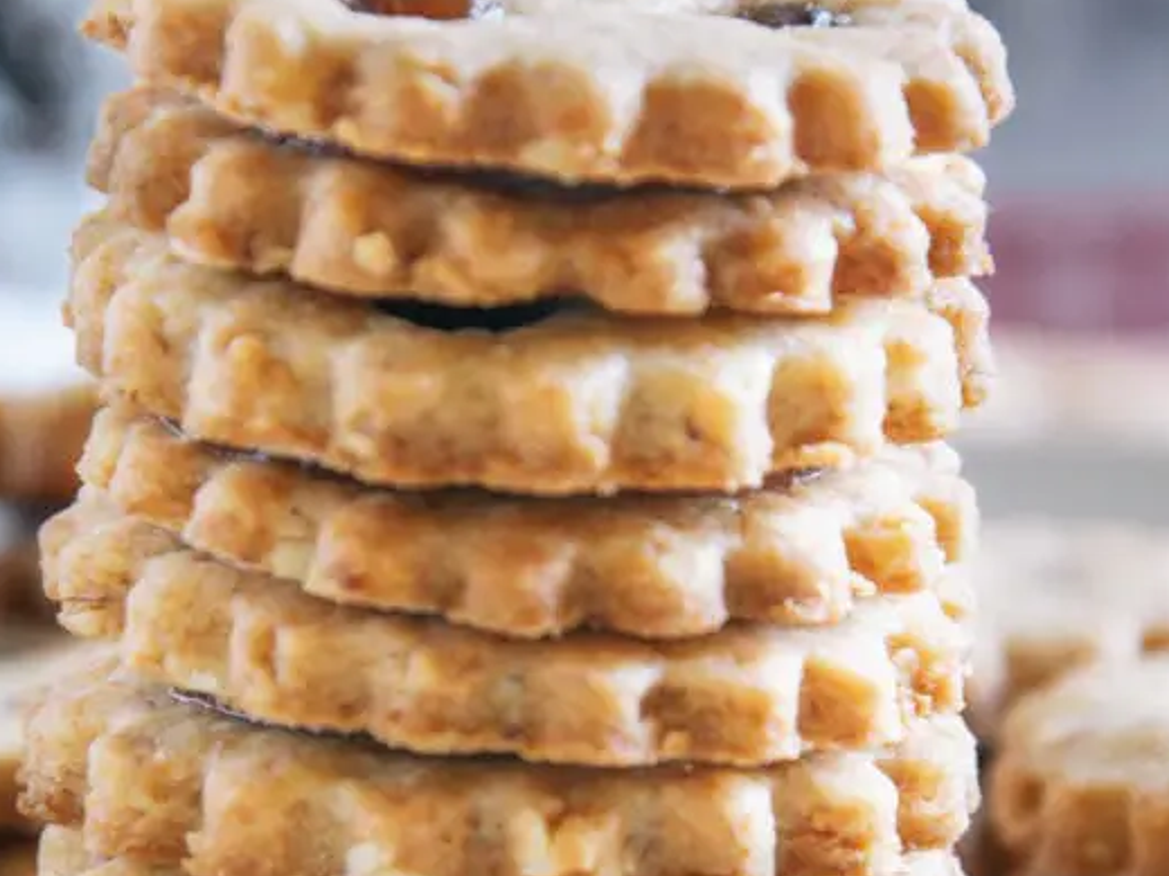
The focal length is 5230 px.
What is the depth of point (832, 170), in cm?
30.1
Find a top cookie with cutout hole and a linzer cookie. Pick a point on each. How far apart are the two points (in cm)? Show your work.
Top cookie with cutout hole: pixel (550, 34), depth ≈ 30.0 cm
Linzer cookie: pixel (474, 814), depth ≈ 30.7 cm
Offset across the image ≈ 4.5 cm
Depth offset = 30.7 - 30.0 = 0.7 cm
Straight-line distance = sqrt(offset across the image^2 + depth offset^2) = sqrt(4.5^2 + 0.7^2) = 4.6 cm
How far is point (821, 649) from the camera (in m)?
0.310
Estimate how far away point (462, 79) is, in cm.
29.6
